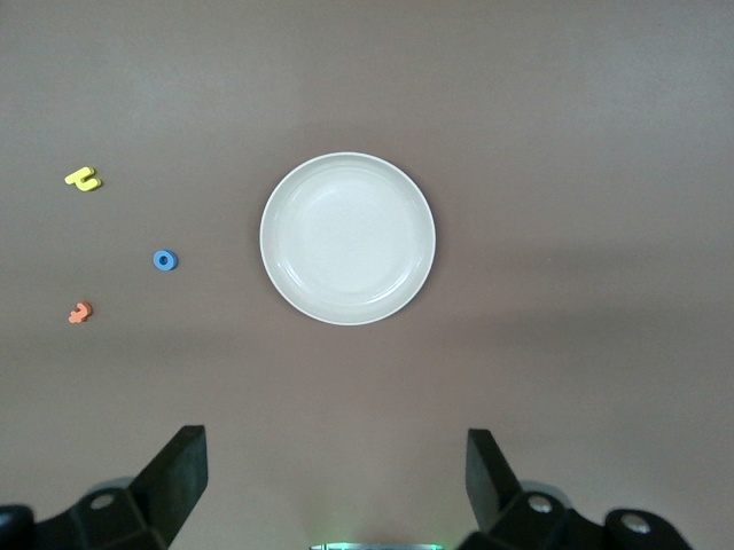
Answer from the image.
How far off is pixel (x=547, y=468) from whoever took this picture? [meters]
Roughly 0.598 m from the viewpoint.
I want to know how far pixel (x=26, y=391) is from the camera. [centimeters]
Estimated at 59.4 cm.
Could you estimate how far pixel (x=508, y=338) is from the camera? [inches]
It's roughly 21.7 in from the lens.
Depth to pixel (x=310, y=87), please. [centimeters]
Roughly 48.3 cm from the viewpoint.
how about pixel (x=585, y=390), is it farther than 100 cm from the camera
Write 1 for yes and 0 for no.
0
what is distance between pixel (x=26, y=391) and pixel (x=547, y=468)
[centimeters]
Roughly 71.2 cm.
